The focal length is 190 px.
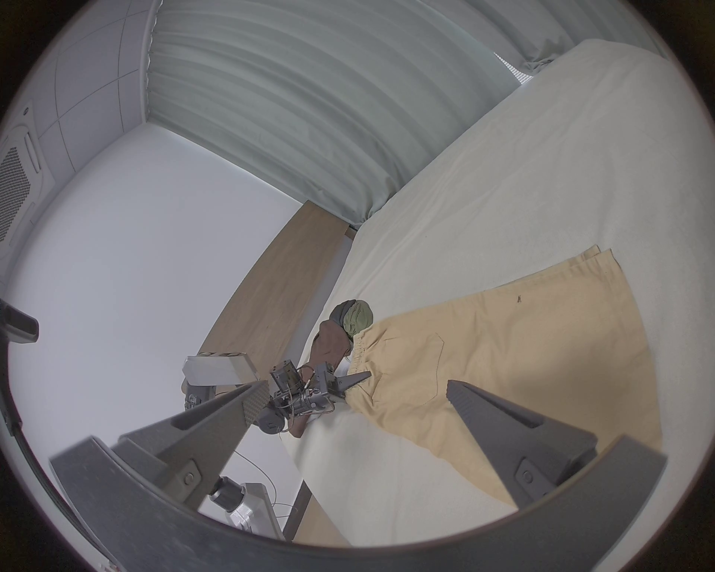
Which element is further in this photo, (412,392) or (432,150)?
(432,150)

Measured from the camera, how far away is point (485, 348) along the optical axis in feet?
0.707

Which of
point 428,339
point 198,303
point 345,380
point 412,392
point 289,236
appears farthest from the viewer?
point 289,236

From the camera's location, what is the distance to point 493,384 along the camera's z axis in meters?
0.184

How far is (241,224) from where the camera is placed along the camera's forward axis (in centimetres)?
113.4

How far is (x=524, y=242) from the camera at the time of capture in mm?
246

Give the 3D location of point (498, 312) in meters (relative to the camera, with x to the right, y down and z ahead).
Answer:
(0.196, 0.036, 0.229)

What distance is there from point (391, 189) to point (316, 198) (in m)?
0.582

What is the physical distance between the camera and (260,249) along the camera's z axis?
1140 mm

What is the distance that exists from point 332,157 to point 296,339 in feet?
3.767

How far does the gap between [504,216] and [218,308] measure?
1.221 metres

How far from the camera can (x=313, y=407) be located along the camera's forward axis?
1.202 ft

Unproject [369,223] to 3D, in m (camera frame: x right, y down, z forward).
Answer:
(0.090, -0.442, 1.300)

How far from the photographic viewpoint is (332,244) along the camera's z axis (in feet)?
4.513

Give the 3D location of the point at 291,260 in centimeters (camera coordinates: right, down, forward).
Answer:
(-41.4, -17.1, 118.5)

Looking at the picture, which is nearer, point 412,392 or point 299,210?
point 412,392

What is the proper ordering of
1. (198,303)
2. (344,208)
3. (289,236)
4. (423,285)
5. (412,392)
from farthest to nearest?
(344,208) > (289,236) > (198,303) > (423,285) > (412,392)

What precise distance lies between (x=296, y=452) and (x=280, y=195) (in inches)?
62.32

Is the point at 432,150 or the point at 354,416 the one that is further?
the point at 432,150

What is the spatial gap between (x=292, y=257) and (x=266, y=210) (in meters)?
0.439

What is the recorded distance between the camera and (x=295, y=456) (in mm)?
481

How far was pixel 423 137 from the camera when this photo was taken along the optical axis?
0.866 meters

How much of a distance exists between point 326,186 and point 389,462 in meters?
1.503
